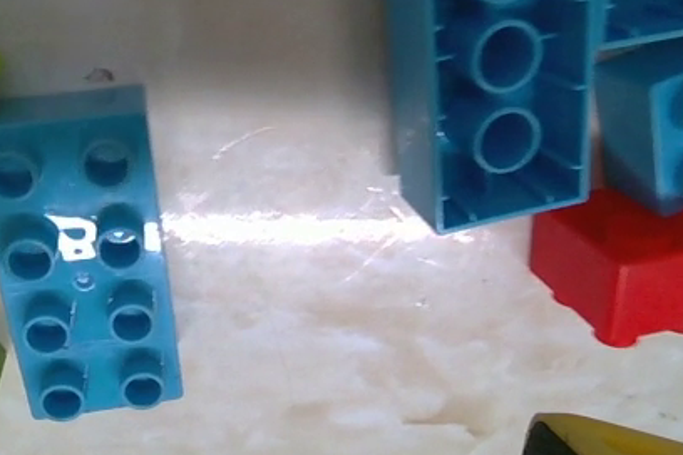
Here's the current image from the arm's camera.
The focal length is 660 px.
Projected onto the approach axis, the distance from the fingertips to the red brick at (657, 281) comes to 0.043 metres.
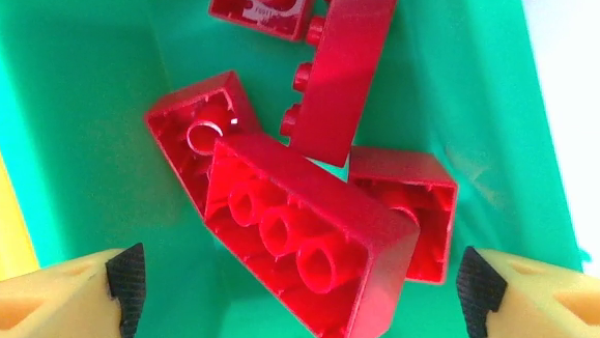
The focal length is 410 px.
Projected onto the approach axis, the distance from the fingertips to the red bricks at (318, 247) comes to 0.009 metres.
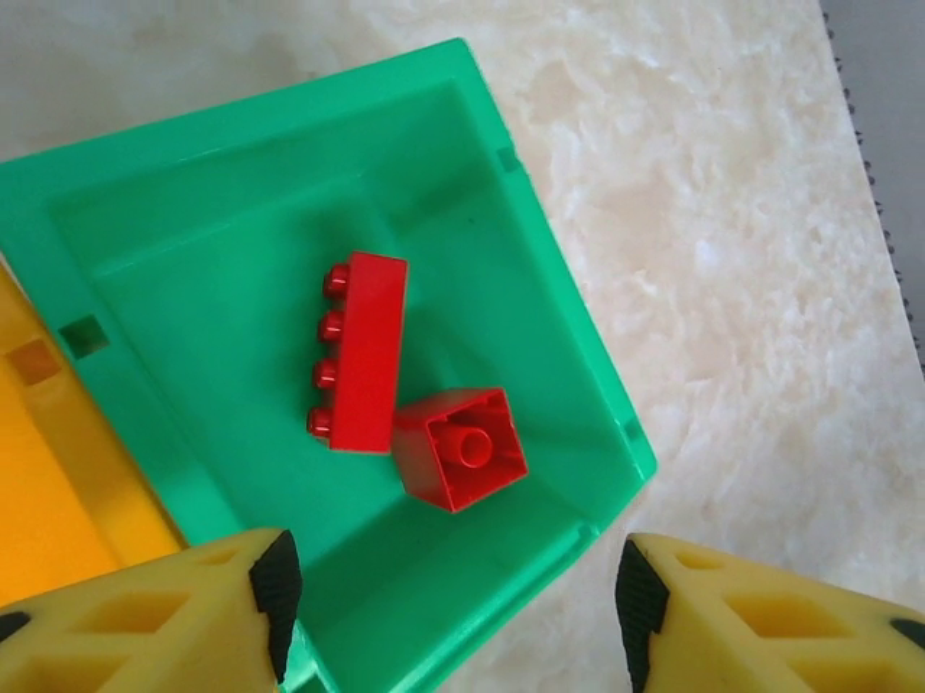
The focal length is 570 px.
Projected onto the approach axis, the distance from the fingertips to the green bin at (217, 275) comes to 0.114 metres.
